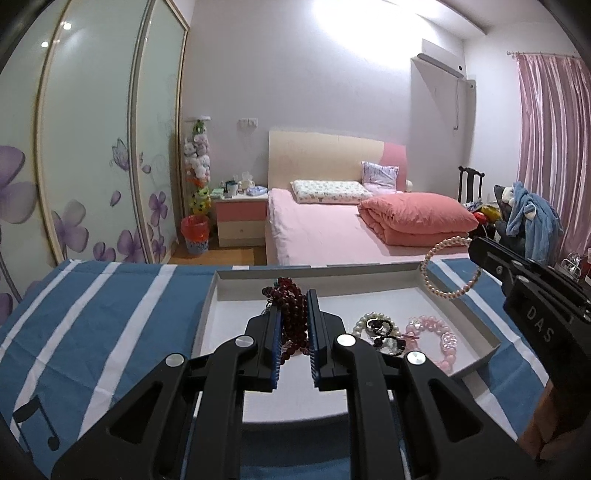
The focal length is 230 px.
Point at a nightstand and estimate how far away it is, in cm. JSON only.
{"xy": [241, 215], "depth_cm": 191.6}
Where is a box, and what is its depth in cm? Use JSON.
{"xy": [349, 292], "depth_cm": 31.8}
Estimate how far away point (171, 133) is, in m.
1.661
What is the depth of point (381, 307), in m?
0.290
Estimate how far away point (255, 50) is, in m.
1.610
